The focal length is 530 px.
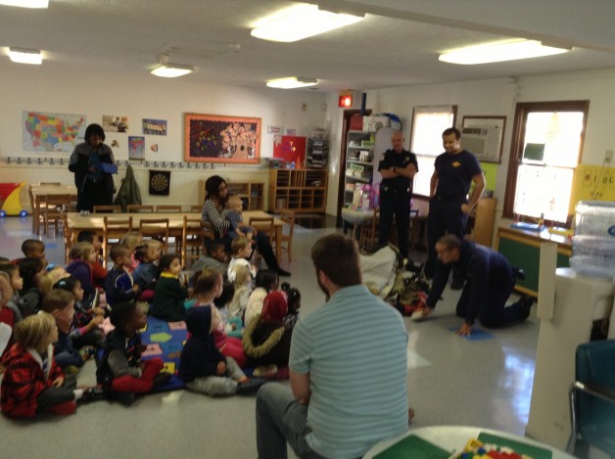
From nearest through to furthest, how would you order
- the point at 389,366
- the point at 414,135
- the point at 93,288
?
the point at 389,366
the point at 93,288
the point at 414,135

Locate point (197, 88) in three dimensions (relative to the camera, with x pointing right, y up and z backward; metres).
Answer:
(-2.13, 2.72, -10.14)

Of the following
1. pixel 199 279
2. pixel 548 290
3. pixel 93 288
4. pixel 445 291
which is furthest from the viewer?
pixel 445 291

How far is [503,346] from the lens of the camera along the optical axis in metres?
4.39

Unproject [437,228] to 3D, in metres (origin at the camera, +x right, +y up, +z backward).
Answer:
(1.54, 0.01, -6.22)

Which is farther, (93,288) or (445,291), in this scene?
(445,291)

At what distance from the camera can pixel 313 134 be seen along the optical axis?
1112cm

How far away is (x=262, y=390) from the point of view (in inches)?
87.3

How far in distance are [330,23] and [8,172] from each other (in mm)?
7558

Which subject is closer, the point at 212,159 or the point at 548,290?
the point at 548,290

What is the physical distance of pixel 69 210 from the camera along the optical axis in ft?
24.9

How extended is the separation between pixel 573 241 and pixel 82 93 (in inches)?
340

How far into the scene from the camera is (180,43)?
5.42 metres

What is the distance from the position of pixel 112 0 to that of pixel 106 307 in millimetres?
2510

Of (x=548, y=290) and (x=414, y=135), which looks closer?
(x=548, y=290)

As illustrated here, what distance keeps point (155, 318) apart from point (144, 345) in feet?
2.99

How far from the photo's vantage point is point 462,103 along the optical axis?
732 cm

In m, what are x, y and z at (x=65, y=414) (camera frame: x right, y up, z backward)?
(-1.38, -1.06, -3.00)

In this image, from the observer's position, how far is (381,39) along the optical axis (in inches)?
176

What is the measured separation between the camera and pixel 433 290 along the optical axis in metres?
4.77

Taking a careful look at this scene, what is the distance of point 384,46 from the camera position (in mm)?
4812

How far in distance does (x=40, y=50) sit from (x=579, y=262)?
6617mm

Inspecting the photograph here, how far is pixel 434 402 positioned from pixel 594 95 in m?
3.97
